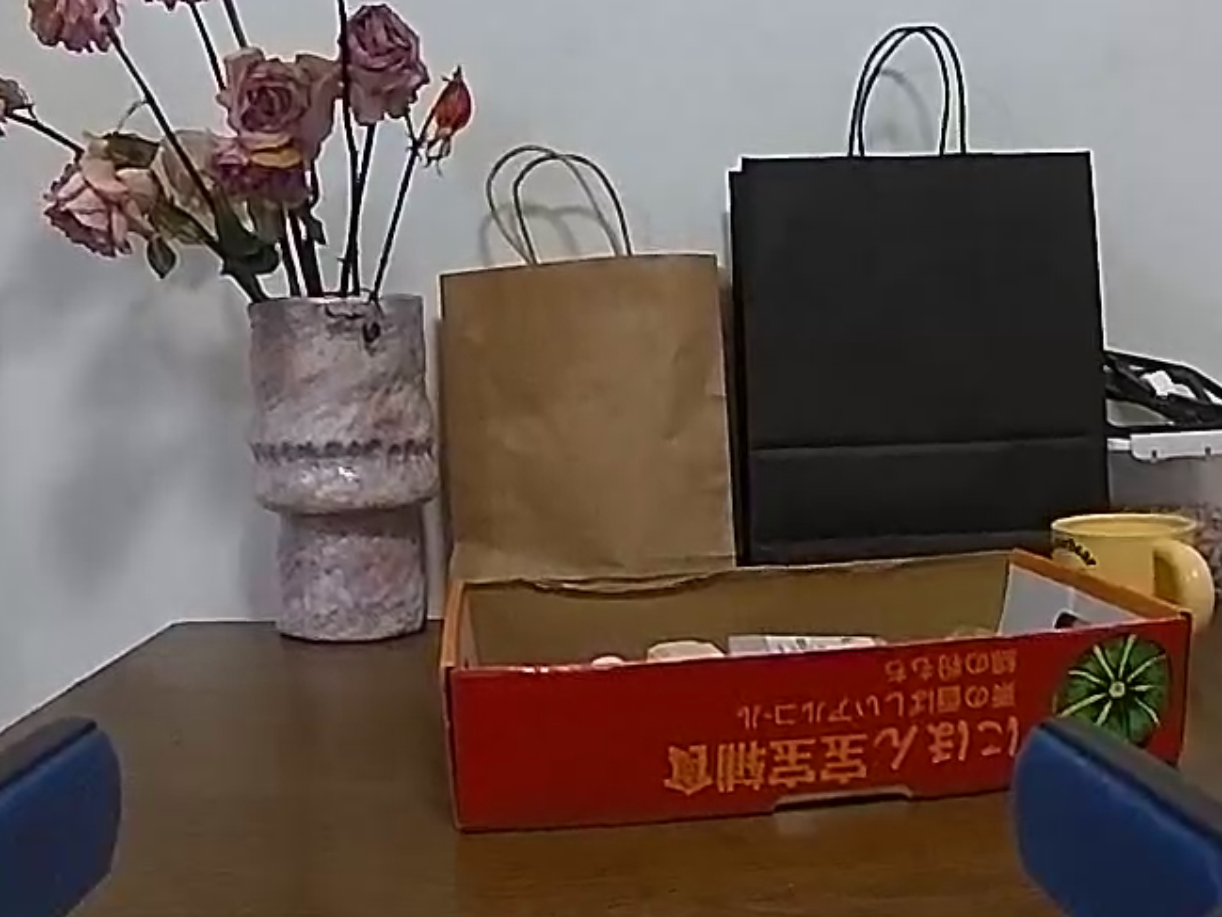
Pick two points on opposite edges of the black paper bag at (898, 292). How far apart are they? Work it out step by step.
Actual size ≈ 25.1 cm
Edges: (735, 302), (1098, 280)
Size in the image = √((1098 − 735)² + (302 − 280)²) = 364 px
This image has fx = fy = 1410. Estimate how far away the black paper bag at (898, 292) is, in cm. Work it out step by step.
Depth = focal length × actual size ÷ size in the image = 1410 × 25.1 ÷ 364 = 97.2 cm
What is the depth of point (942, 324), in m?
0.920
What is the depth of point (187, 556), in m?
1.063
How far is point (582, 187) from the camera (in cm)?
103.6
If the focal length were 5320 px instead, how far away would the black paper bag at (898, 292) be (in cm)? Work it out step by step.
Depth = focal length × actual size ÷ size in the image = 5320 × 25.1 ÷ 364 = 366.8 cm
